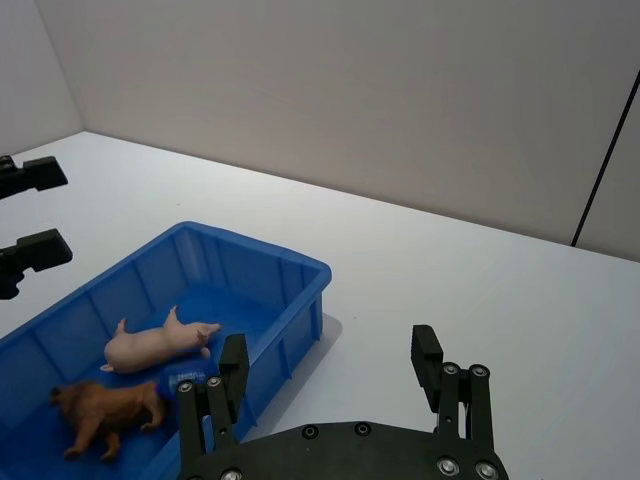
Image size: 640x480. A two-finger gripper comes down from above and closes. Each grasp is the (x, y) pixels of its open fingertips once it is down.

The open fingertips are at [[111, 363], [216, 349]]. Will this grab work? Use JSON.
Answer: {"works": false, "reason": "blocked"}

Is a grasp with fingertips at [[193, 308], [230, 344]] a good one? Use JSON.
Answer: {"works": false, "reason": "slips"}

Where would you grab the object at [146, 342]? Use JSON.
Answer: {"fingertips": [[139, 385], [181, 315]]}

